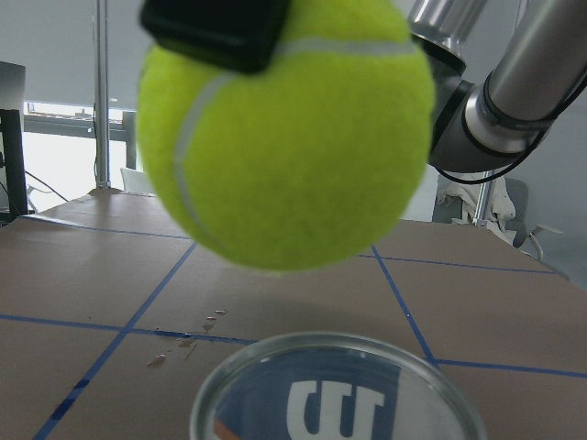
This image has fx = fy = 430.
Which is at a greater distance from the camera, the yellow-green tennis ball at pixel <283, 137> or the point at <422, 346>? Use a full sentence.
Between the point at <422, 346> and the yellow-green tennis ball at pixel <283, 137>, the one that lies farther from the camera is the point at <422, 346>.
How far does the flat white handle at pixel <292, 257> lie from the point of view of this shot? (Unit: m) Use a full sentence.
I don't see the flat white handle anywhere in the frame.
